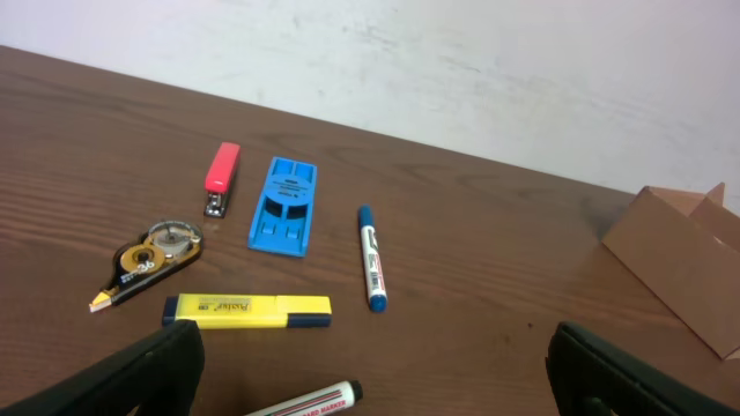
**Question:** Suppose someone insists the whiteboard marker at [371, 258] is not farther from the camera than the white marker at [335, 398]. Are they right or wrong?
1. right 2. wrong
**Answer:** 2

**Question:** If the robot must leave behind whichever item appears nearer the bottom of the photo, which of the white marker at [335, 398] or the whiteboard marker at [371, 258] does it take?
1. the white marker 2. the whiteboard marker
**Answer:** 2

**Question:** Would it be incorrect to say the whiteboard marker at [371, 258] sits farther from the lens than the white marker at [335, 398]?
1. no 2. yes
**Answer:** 1

